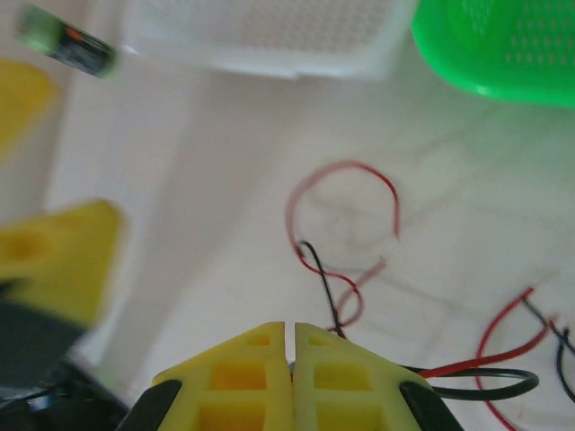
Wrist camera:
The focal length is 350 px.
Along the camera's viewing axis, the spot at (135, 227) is 17.8 inches out.
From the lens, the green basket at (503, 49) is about 10.0 inches away.
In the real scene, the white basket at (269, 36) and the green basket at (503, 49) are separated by 8.4 inches, point to point.
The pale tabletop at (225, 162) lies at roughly 15.1 inches from the camera.
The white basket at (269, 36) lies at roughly 14.2 inches from the camera.
